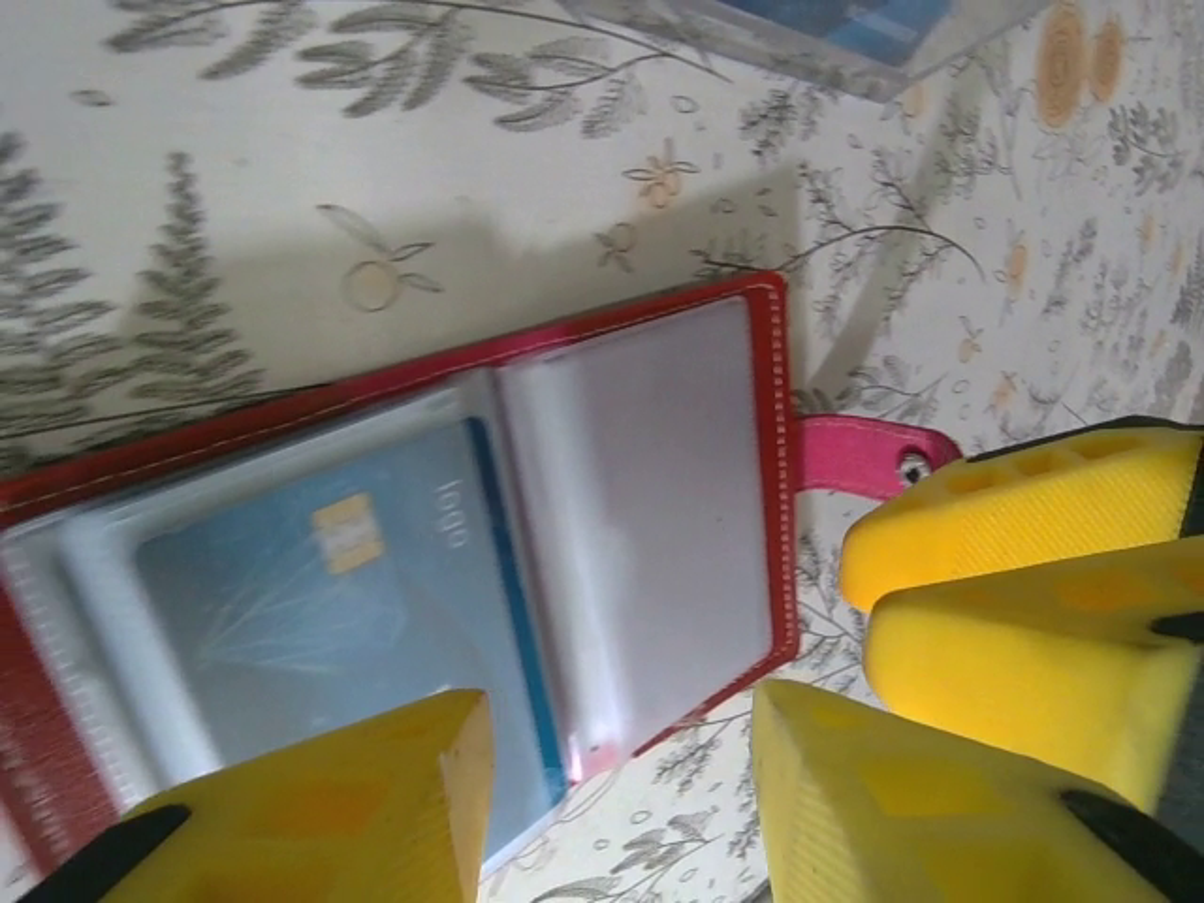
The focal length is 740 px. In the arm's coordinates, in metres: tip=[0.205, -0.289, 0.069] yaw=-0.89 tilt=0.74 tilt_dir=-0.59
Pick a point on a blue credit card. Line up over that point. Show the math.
Blue credit card: at (320, 601)
Spot straight below the gripper: (457, 611)
Offset right in the image ≈ -0.022 m
Offset up in the image ≈ 0.009 m
Image right, in the arm's axes = (cos(yaw), sin(yaw)) = (cos(-0.89), sin(-0.89)) = (0.629, -0.777)
Image up, in the arm's axes = (-sin(yaw), cos(yaw)) = (0.777, 0.629)
Move = offset right * image right + offset up * image up = -0.022 * (0.629, -0.777) + 0.009 * (0.777, 0.629) = (-0.007, 0.023) m
Target = tip + move = (0.205, -0.289) + (-0.007, 0.023) = (0.198, -0.266) m
Length of the move = sqrt((-0.007)^2 + 0.023^2) = 0.024 m
Already lined up (within 0.02 m)? 0.024 >= 0.02, so no
